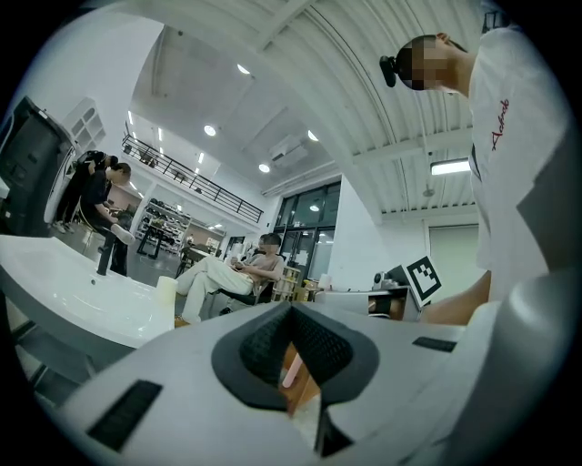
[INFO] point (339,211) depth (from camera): 397 cm
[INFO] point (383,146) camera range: 148 cm
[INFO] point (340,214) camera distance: 391 cm
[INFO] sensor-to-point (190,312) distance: 88 cm
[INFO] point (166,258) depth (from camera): 316 cm
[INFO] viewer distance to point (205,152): 505 cm
